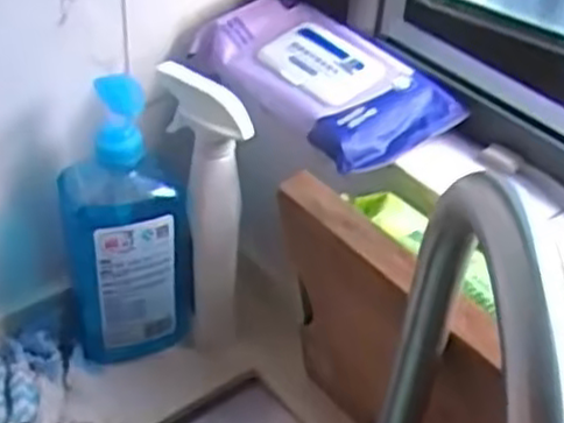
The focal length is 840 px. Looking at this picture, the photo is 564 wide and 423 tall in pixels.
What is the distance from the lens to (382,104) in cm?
63.9

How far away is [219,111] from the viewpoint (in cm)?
64.1

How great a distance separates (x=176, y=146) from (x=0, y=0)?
173 mm

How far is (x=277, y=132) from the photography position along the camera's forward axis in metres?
0.66

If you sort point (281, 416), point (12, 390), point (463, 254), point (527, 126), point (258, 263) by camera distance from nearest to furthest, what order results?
point (463, 254) → point (527, 126) → point (12, 390) → point (258, 263) → point (281, 416)

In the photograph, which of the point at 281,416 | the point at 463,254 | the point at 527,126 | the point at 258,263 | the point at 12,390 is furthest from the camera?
the point at 281,416

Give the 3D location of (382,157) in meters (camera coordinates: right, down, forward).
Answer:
(0.075, -0.040, 0.623)

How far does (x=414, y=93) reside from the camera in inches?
25.41

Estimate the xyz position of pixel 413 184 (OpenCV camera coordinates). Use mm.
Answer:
(102, -21, 646)

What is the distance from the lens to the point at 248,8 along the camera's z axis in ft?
2.36

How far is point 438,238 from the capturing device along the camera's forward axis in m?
0.42

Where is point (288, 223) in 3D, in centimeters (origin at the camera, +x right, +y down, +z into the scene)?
(0.5, 0.8, 61.4)

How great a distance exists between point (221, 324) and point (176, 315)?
0.05m

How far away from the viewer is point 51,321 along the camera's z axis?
76.6 centimetres

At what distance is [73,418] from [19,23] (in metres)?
0.32

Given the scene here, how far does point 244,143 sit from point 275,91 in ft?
0.18

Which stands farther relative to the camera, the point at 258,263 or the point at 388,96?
the point at 258,263

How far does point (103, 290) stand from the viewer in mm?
706

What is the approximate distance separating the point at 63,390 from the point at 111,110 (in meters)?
0.25

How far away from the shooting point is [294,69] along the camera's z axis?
668 mm

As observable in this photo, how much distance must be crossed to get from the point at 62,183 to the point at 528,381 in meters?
0.50

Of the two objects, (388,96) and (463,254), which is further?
(388,96)

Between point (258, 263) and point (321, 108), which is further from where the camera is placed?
point (258, 263)
